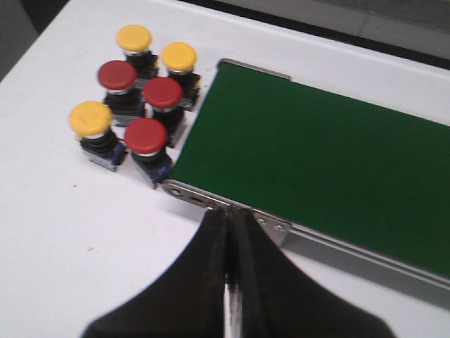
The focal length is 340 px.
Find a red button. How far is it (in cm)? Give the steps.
Position in the image: (116, 75)
Edges: (98, 75), (136, 75)
Span in the image = 136 - 98 = 38 px
True span ≈ 3.7 cm
Depth = focal length × true span / span in the image = 340 × 3.7 / 38 = 33.1 cm
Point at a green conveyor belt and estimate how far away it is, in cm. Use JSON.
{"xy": [352, 169], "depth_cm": 31.9}
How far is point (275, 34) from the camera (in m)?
0.496
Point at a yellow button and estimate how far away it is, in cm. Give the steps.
Position in the image: (133, 38)
Edges: (116, 38), (151, 38)
Span in the image = 151 - 116 = 35 px
True span ≈ 3.6 cm
Depth = focal length × true span / span in the image = 340 × 3.6 / 35 = 35.0 cm
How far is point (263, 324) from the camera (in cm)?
6.2
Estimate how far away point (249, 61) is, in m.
0.462
